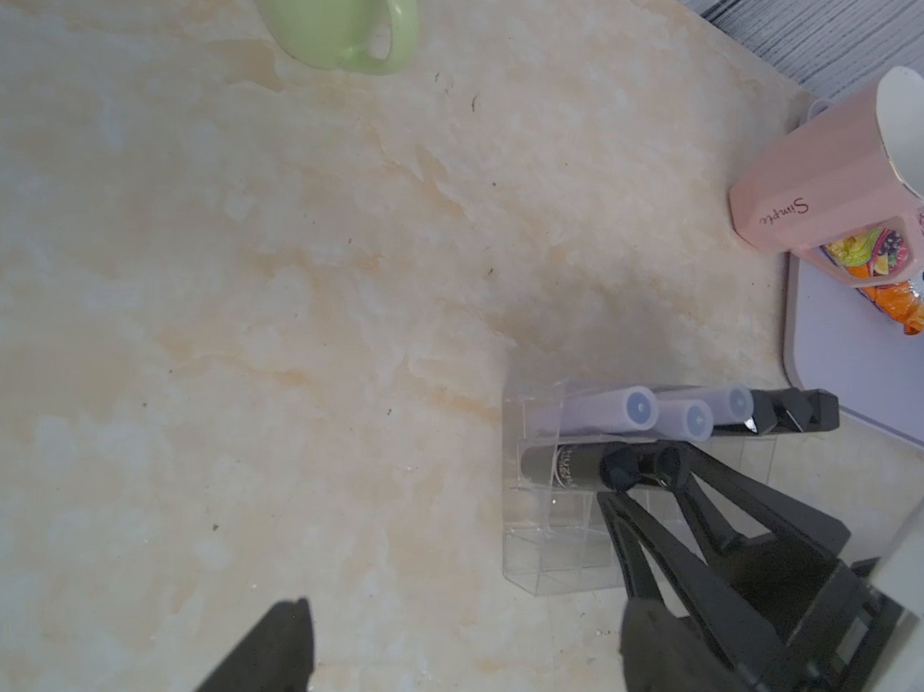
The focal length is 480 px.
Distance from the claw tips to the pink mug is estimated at 33.7 centimetres.
